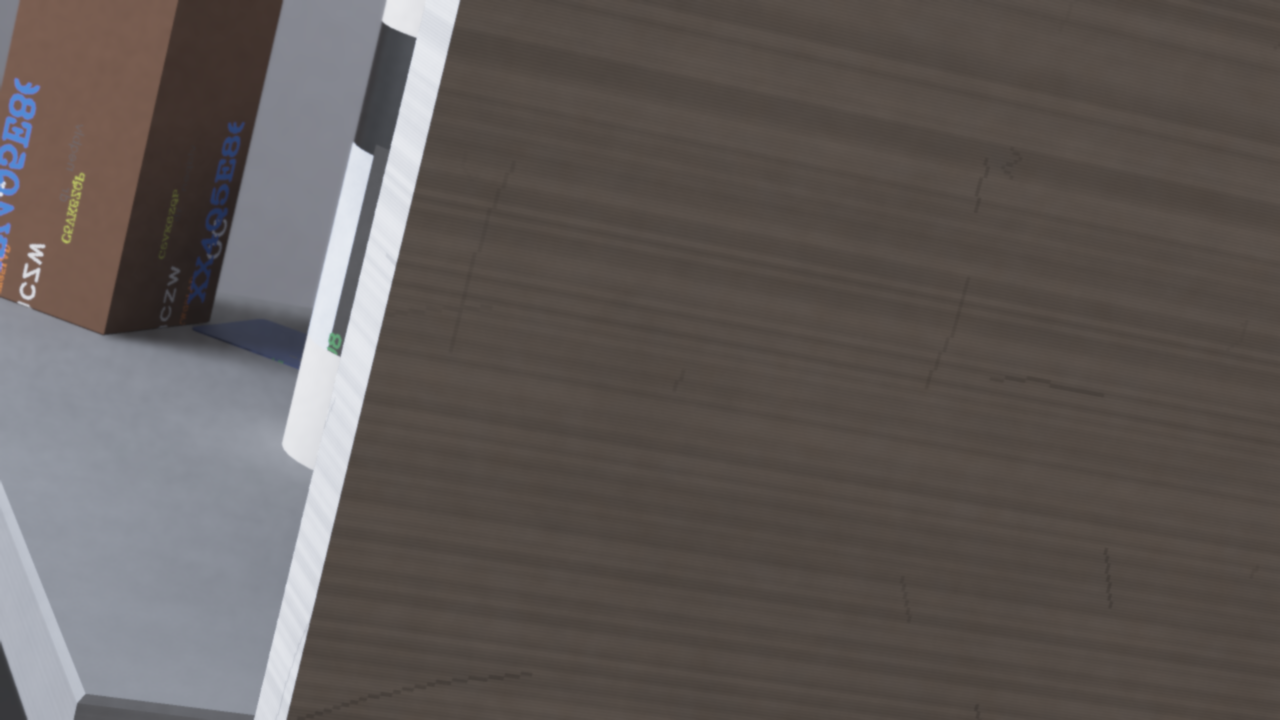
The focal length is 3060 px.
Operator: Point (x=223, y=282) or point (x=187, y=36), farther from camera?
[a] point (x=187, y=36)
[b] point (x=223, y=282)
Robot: [b] point (x=223, y=282)
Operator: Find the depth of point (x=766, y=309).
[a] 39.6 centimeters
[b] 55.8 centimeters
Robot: [b] 55.8 centimeters
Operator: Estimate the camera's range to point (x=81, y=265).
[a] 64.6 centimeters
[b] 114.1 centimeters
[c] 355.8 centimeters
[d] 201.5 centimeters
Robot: [b] 114.1 centimeters
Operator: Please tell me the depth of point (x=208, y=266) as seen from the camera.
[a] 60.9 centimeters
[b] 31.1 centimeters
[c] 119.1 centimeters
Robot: [c] 119.1 centimeters
